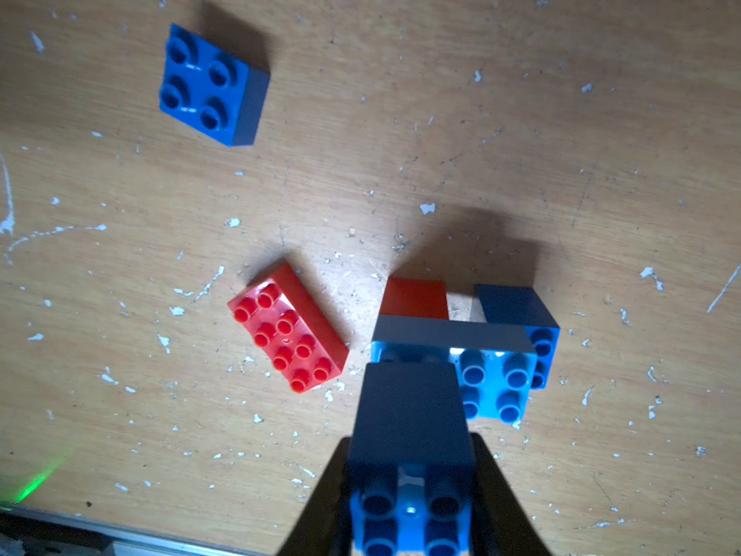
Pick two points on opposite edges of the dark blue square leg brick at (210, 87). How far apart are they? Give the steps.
Real size ≈ 3.2 cm
Edge pixels: (190, 126), (228, 54)
Size in pixels = √((228 − 190)² + (126 − 54)²) = 81 px
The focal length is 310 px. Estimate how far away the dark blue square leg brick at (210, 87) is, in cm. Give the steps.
Distance = focal length × real size ÷ size in pixels = 310 × 3.2 ÷ 81 = 12.2 cm
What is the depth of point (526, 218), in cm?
15.5
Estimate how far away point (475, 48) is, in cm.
13.1
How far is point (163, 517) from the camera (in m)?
0.269
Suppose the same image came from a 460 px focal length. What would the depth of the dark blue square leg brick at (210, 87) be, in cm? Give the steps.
Distance = focal length × real size ÷ size in pixels = 460 × 3.2 ÷ 81 = 18.2 cm
